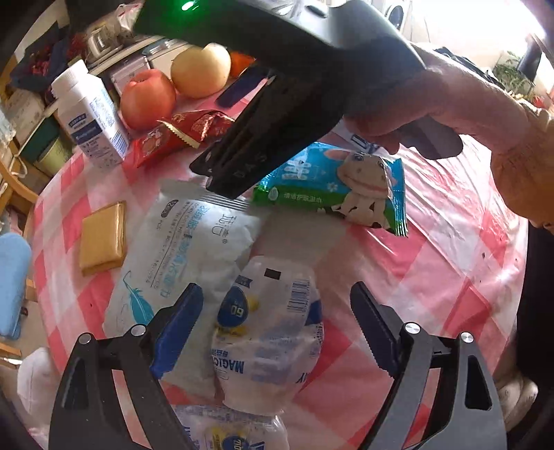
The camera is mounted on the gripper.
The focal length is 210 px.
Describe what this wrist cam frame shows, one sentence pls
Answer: A black gripper is over a table with a pink and white checked cloth, holding assorted snack packets, a white bottle and some round fruit, with a person's hand reaching in at the upper right.
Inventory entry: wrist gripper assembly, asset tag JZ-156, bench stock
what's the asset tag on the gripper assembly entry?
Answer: JZ-156
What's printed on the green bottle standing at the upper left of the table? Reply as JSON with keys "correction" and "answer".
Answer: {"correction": "the bottle is white, not green", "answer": "blue text on its label"}
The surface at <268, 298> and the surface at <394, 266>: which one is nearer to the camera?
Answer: surface at <268, 298>
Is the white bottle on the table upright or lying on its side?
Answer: upright, slightly tilted in view
